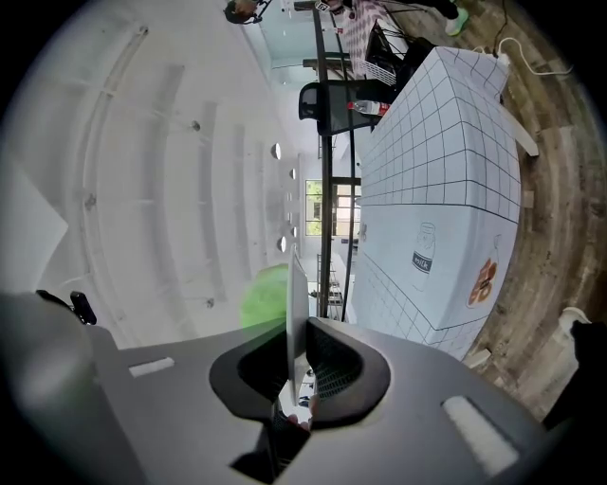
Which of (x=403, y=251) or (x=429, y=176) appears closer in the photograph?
(x=429, y=176)

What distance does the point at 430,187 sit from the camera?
296 mm

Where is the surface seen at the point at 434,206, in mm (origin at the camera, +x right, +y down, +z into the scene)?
(338, -97, 287)

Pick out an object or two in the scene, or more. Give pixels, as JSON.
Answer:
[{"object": "table", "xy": [447, 170]}, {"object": "vegetable", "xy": [264, 296]}, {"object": "plate", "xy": [296, 294]}]

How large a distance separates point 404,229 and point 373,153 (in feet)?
1.641

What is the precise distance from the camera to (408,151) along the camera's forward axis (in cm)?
36.9

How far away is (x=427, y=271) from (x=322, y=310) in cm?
106.0

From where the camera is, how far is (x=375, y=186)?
68.4 centimetres

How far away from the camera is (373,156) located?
2.195 ft

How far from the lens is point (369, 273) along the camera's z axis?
30.16 inches

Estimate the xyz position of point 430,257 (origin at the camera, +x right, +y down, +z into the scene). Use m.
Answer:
(0.336, 0.036, 0.308)

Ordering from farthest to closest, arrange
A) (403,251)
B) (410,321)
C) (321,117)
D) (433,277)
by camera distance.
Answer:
(321,117) > (403,251) > (410,321) > (433,277)

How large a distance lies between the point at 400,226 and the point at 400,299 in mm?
262

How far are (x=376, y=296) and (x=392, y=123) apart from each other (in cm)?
79.2

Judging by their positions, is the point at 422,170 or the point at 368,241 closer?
the point at 422,170

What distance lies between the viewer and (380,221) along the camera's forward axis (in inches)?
24.94

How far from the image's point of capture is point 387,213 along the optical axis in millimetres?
562

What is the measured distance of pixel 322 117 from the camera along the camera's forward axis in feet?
2.489
